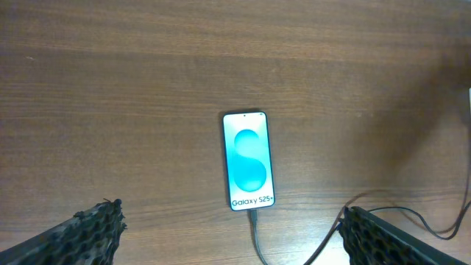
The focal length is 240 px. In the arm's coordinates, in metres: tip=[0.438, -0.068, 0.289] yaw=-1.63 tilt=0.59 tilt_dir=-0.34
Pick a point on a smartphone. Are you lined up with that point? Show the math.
Smartphone: pixel (244, 125)
Spot straight below the gripper: (201, 172)
Gap right in the picture ≈ 0.068 m
Gap up in the picture ≈ 0.078 m
Picture right, in the arm's axes = (cos(yaw), sin(yaw)) = (cos(-1.63), sin(-1.63)) = (-0.059, -0.998)
Picture up, in the arm's axes = (-sin(yaw), cos(yaw)) = (0.998, -0.059)
Move = gap right × picture right + gap up × picture up = 0.068 × (-0.059, -0.998) + 0.078 × (0.998, -0.059) = (0.074, -0.072) m
New position = tip + move = (0.438, -0.068) + (0.074, -0.072) = (0.512, -0.140) m
Distance to move = √(0.074² + (-0.072)²) = 0.103 m
Lined up (within 0.02 m)? 0.103 ≥ 0.02, so no
